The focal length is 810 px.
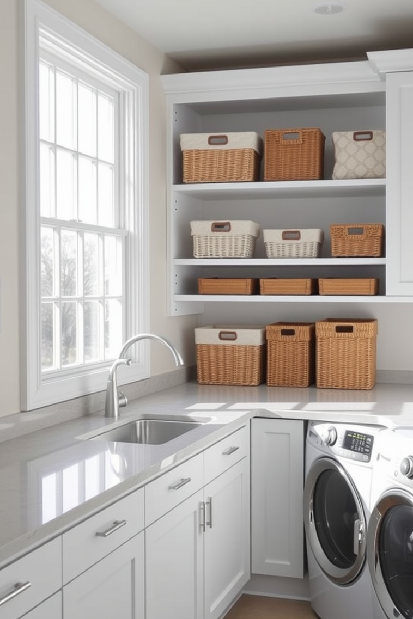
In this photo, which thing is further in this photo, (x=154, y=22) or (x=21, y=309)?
(x=154, y=22)

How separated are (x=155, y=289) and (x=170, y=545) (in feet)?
5.24

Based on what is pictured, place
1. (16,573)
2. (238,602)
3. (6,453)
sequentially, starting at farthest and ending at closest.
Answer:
(238,602) > (6,453) > (16,573)

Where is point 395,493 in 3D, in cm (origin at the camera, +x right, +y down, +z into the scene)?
(65, 63, 278)

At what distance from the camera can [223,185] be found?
4.04 m

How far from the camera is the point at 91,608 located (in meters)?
2.13

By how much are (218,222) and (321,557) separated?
5.57ft

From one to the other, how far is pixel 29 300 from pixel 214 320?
187cm

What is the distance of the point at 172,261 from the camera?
4.14 meters

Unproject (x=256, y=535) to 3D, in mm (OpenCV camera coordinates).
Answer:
(220, 996, 3564)

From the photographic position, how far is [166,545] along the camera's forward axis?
2647mm

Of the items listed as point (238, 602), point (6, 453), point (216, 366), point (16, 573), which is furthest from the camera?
point (216, 366)

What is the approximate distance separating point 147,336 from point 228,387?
99 centimetres

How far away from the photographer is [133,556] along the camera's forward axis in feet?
7.81

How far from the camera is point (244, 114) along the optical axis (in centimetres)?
446

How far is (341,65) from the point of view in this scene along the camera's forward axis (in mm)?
3836

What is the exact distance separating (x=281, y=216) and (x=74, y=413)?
1796mm

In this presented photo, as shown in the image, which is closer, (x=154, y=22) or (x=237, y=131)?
(x=154, y=22)

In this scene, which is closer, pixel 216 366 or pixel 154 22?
pixel 154 22

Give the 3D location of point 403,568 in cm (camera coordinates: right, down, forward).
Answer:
(68, 89, 279)

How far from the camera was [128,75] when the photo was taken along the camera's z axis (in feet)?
11.9

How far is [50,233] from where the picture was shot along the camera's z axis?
10.4 ft

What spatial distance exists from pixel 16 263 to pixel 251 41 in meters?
1.79
